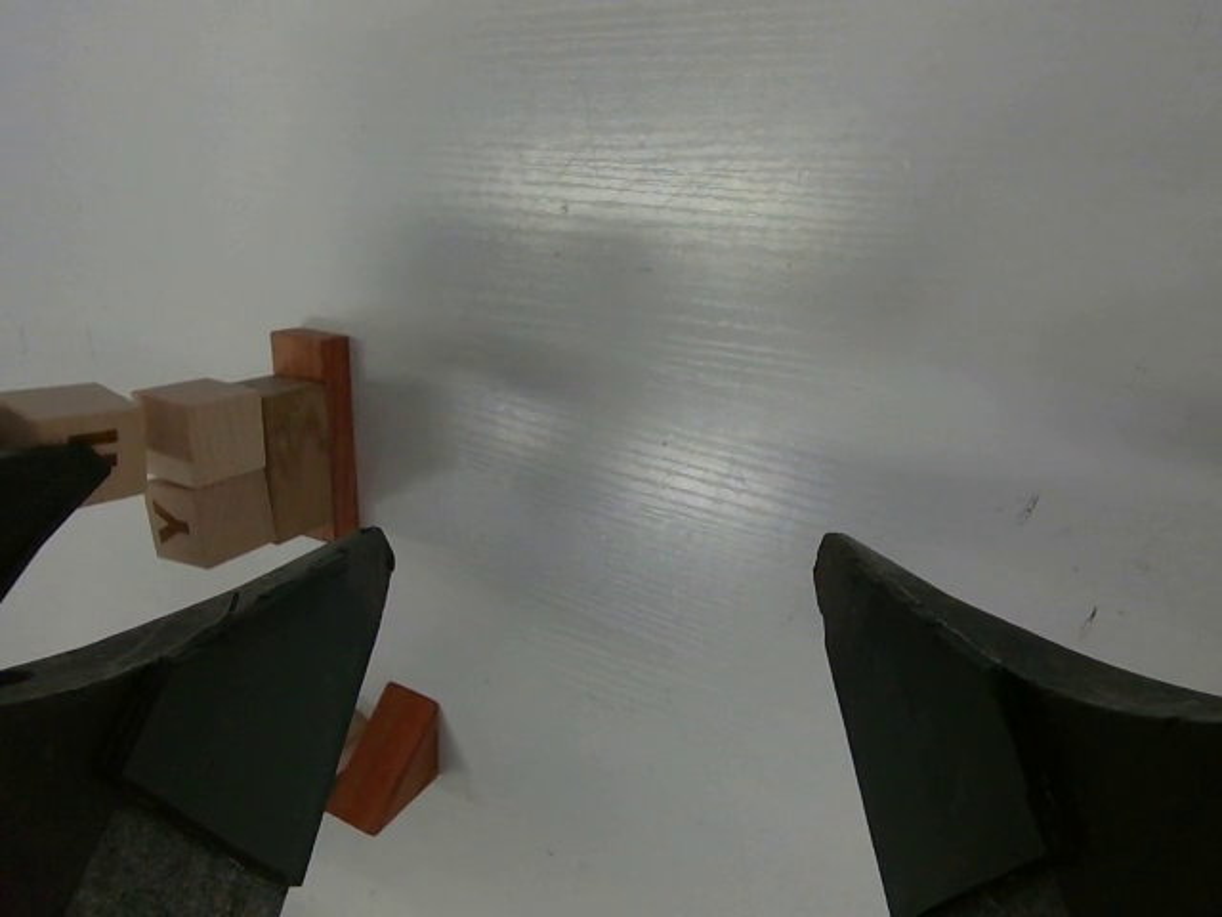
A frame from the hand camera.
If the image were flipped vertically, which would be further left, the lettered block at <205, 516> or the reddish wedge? the lettered block
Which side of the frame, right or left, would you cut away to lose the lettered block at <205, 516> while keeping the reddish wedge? left
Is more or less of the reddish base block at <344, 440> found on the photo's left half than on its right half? more
